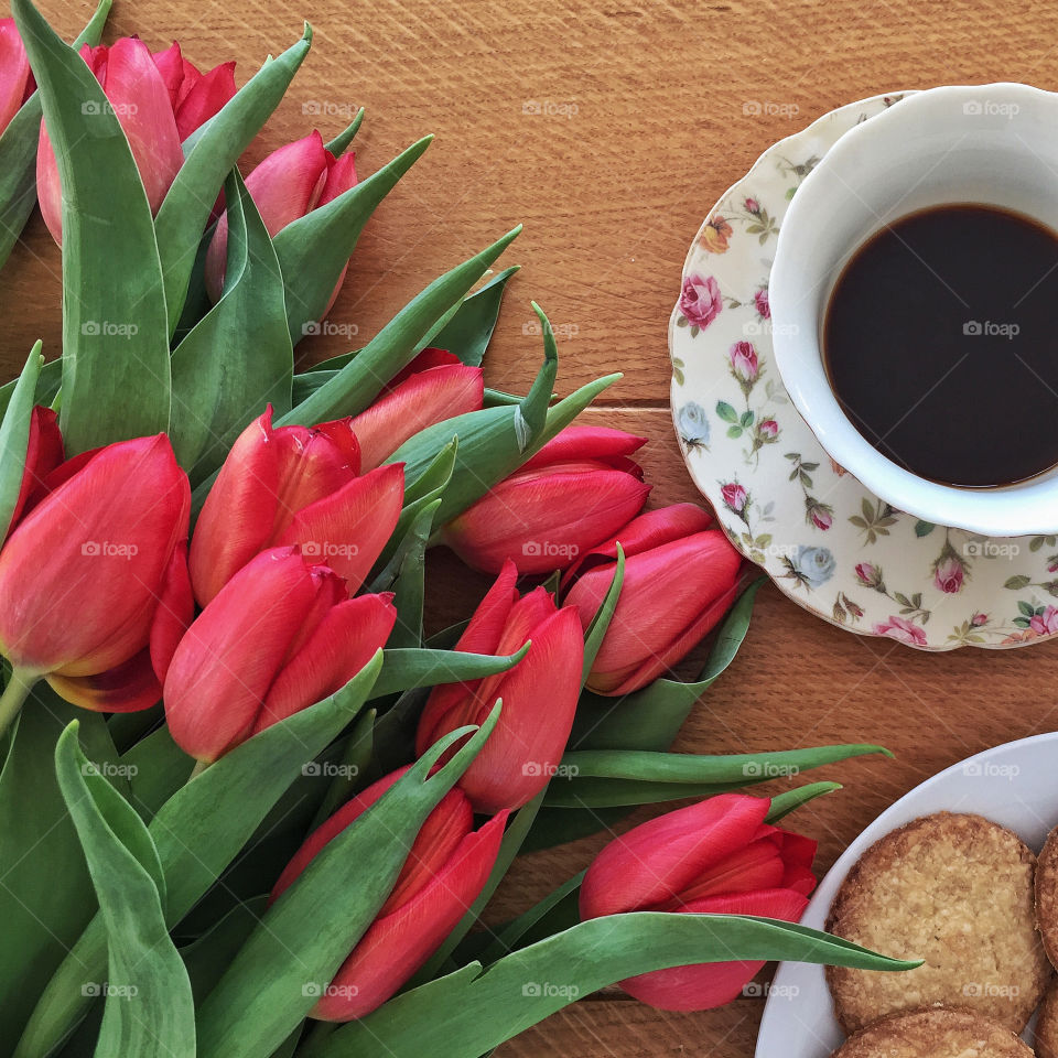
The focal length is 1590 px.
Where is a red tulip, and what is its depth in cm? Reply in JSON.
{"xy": [409, 899], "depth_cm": 36.4}
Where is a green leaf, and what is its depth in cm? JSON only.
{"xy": [679, 774], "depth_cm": 40.9}
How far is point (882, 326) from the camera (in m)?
0.429
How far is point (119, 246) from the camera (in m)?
0.374
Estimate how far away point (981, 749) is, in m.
0.455
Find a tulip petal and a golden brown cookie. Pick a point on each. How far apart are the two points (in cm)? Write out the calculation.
Tulip petal: at (530, 718), depth ~ 37.7 cm
Golden brown cookie: at (941, 922), depth ~ 43.6 cm
Difference in the image plane ~ 12.9 cm
Depth difference = 43.6 - 37.7 = 5.9 cm
Straight-line distance = sqrt(difference in the image plane**2 + depth difference**2) = sqrt(12.9**2 + 5.9**2) = 14.2 cm
